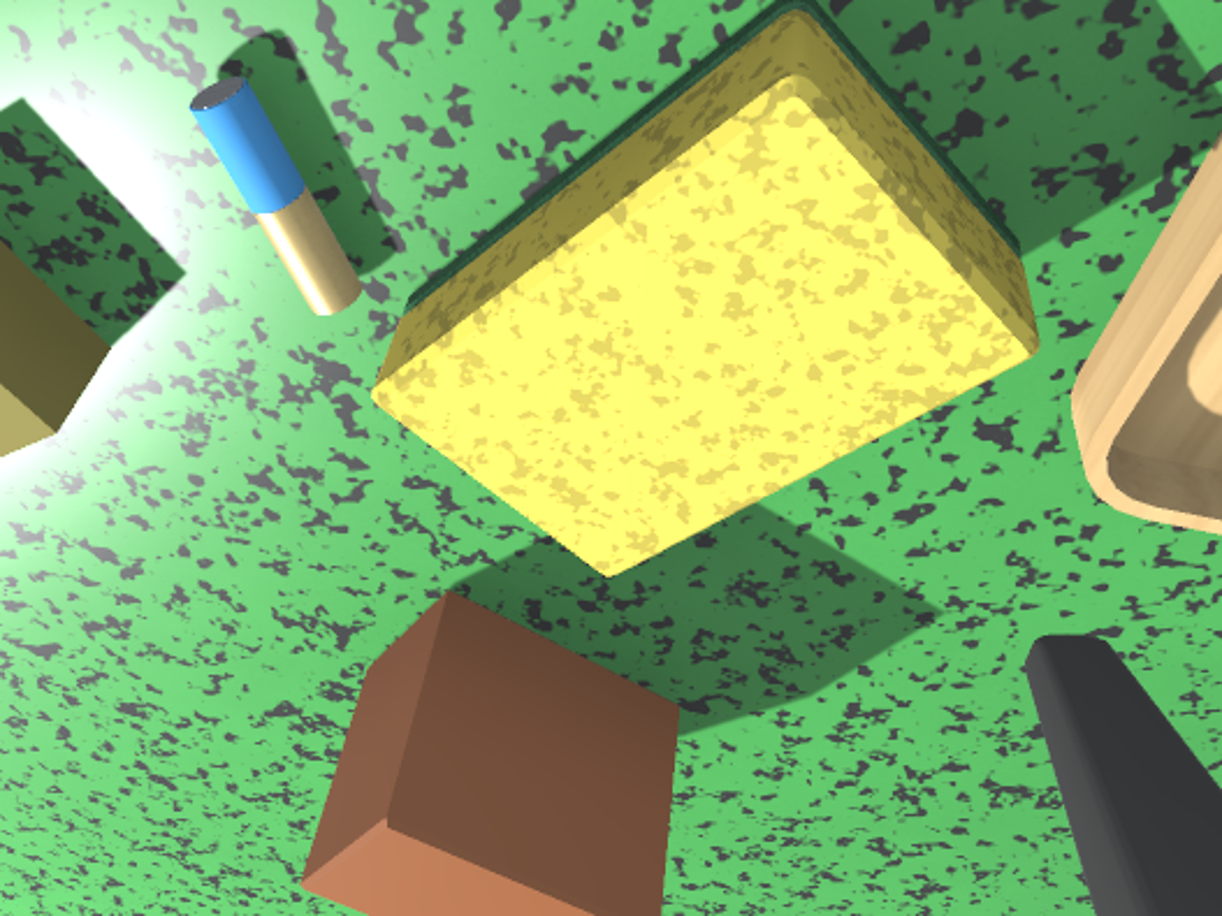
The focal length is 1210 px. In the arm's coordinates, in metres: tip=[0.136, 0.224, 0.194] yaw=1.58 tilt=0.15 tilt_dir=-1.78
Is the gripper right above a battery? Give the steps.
Battery: at (277, 193)
Going straight down, the gripper lands at: (617, 107)
Gap right in the picture ≈ -0.057 m
Gap up in the picture ≈ -0.015 m
Picture right, in the arm's axes = (cos(yaw), sin(yaw)) = (cos(1.58), sin(1.58)) = (-0.009, 1.000)
Picture up, in the arm's axes = (-sin(yaw), cos(yaw)) = (-1.000, -0.009)
Move = gap right × picture right + gap up × picture up = -0.057 × (-0.009, 1.000) + (-0.015) × (-1.000, -0.009) = (0.016, -0.057) m
Target = tip + move = (0.136, 0.224) + (0.016, -0.057) = (0.152, 0.167) m
Distance to move = √(0.016² + (-0.057)²) = 0.059 m
Lined up (within 0.02 m)? 0.059 ≥ 0.02, so no
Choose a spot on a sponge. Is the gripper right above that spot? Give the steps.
Sponge: at (713, 300)
Going straight down, the gripper lands at: (617, 107)
Gap right in the picture ≈ 0.018 m
Gap up in the picture ≈ -0.016 m
Picture right, in the arm's axes = (cos(yaw), sin(yaw)) = (cos(1.58), sin(1.58)) = (-0.009, 1.000)
Picture up, in the arm's axes = (-sin(yaw), cos(yaw)) = (-1.000, -0.009)
Move = gap right × picture right + gap up × picture up = 0.018 × (-0.009, 1.000) + (-0.016) × (-1.000, -0.009) = (0.016, 0.018) m
Target = tip + move = (0.136, 0.224) + (0.016, 0.018) = (0.152, 0.242) m
Distance to move = √(0.016² + 0.018²) = 0.024 m
Lined up (within 0.02 m)? 0.024 ≥ 0.02, so no
